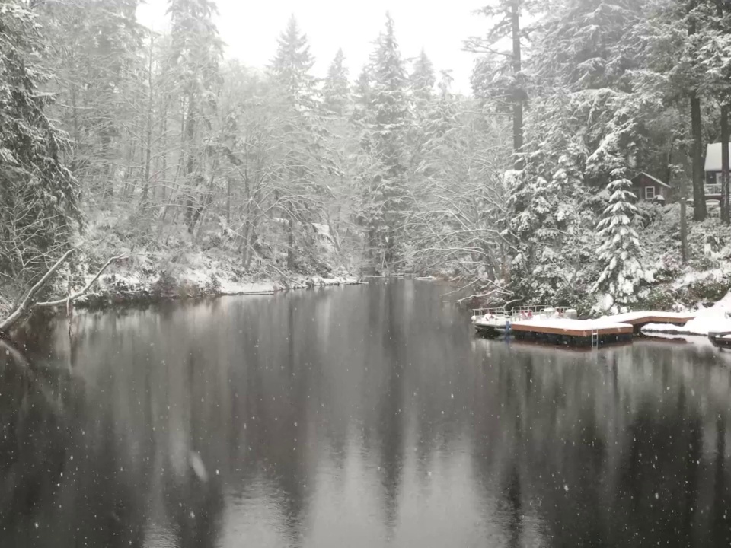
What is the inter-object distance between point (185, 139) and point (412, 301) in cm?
2071

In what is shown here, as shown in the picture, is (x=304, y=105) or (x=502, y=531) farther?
(x=304, y=105)

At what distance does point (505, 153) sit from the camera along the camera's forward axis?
43176mm

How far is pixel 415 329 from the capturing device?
30.0 meters

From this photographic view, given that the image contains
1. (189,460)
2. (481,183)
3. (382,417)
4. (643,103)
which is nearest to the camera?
(189,460)

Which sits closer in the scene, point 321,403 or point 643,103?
point 321,403

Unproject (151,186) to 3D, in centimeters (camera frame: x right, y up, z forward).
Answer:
(-1488, 610, 4560)

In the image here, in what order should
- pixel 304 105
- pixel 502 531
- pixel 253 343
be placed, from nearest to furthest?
pixel 502 531 → pixel 253 343 → pixel 304 105

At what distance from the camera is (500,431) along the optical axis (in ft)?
46.5

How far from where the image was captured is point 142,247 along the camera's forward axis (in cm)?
4305

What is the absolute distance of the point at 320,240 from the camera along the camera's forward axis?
62750 mm

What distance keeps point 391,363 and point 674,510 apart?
40.9 feet

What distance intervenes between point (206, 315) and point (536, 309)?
16.6 meters

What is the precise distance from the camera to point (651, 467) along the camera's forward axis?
11872mm

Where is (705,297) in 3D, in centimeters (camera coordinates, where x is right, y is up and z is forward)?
(1452, -99, 2876)

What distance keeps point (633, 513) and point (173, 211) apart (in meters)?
42.2

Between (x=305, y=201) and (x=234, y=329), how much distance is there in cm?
2726

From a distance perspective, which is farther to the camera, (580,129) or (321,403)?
(580,129)

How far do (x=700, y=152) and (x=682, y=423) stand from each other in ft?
70.7

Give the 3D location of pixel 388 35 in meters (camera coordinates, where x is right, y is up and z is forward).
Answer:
(2.34, 24.28, 67.53)

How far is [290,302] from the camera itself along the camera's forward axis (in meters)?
41.4

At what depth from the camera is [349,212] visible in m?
65.4

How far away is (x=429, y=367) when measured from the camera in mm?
21300
